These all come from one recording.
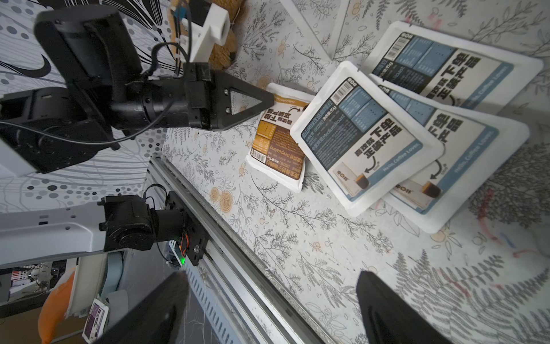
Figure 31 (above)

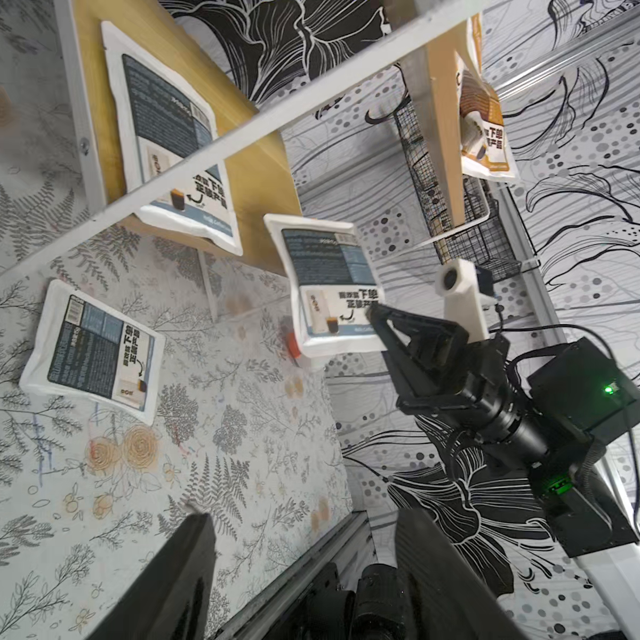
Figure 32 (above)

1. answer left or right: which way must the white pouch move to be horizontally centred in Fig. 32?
Right
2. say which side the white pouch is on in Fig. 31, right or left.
Right
